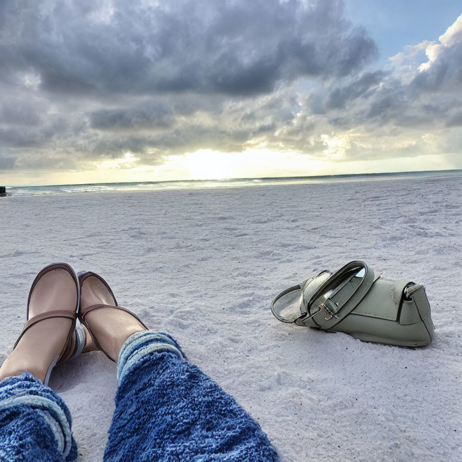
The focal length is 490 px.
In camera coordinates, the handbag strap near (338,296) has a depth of 90.4 cm.
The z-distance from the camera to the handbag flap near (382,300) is 86.3 cm.
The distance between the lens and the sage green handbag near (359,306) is 88.1 cm.
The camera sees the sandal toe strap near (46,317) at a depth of 83.4 cm.
